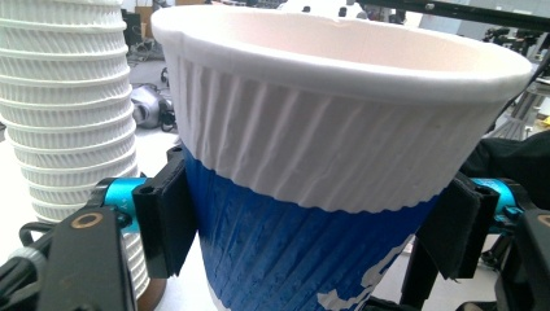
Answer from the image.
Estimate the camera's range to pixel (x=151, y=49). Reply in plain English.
The photo places pixel (x=151, y=49) at a depth of 154.2 inches.
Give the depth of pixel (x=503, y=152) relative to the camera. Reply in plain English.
Pixel (x=503, y=152) appears at a camera distance of 14.3 inches.
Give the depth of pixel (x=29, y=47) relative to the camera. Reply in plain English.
As far as I can tell, pixel (x=29, y=47) is 5.9 inches from the camera.
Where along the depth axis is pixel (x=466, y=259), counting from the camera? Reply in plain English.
Along the camera's viewing axis, pixel (x=466, y=259) is 3.0 inches out.
